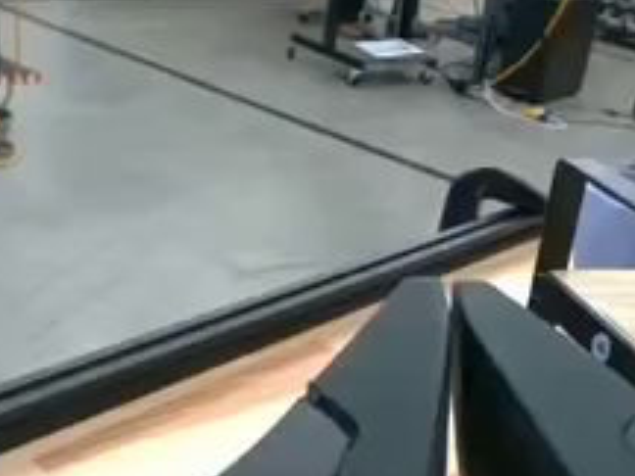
In the actual world, the spot at column 169, row 124 is how far from the spot at column 295, row 139 in m? Roughly is fine. Tell me briefly.
Close to 0.6 meters.
Please tell me the depth of the spot at column 39, row 268 as seen from the camera. (in m) Roughly is fine. Tell me briefly.
2.8 meters or so.
How far into the scene is the spot at column 295, row 139, counting from the camera in m? Roughly is fine. Tell me briefly.
The depth is 4.2 meters.
Which is at less depth: the spot at column 169, row 124 or the spot at column 77, row 389? Tell me briefly.
The spot at column 77, row 389, by the look of it.
how far away is the spot at column 77, row 389 from the spot at column 618, row 459
(in m) Roughly is fine. Tell me briefly.
Estimated: 0.4 meters.
